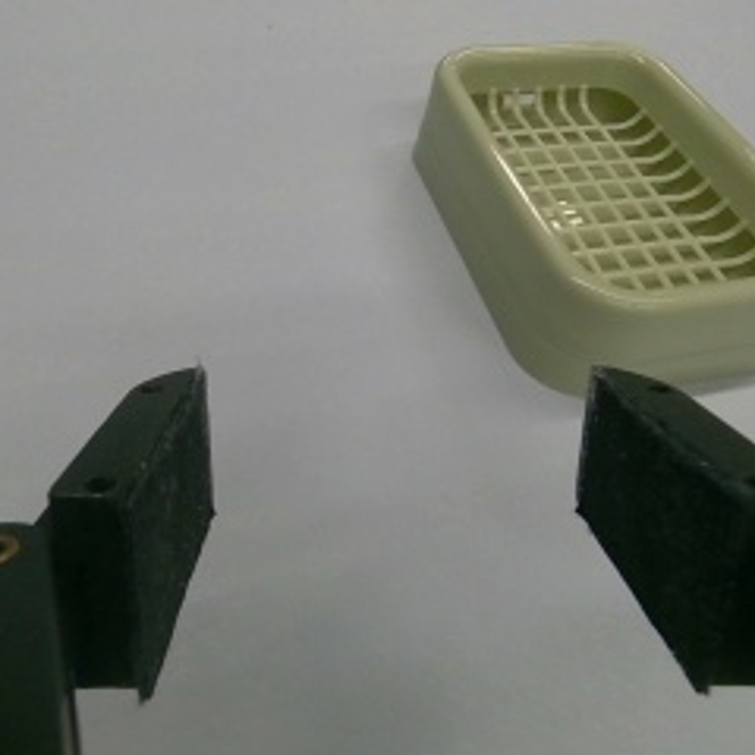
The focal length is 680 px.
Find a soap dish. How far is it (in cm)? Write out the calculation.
Pixel: (624, 206)
Edge pixels: (438, 64), (754, 371)
Size in the image = √((754 − 438)² + (371 − 64)²) = 441 px
True size ≈ 13.0 cm
Distance = focal length × true size ÷ size in the image = 680 × 13.0 ÷ 441 = 20.0 cm
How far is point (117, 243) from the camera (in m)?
0.201
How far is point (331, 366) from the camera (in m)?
0.179
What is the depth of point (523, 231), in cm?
17.4
